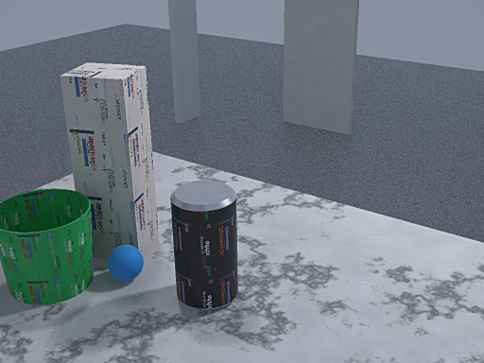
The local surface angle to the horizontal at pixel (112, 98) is 90°.
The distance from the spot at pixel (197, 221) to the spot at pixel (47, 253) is 16 cm.
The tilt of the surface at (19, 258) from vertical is 5°.
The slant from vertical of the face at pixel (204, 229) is 0°.
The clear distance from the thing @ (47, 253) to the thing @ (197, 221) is 9 cm.
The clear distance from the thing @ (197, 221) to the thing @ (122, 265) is 5 cm.
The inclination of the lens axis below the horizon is 24°.
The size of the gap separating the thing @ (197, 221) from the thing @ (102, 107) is 7 cm.
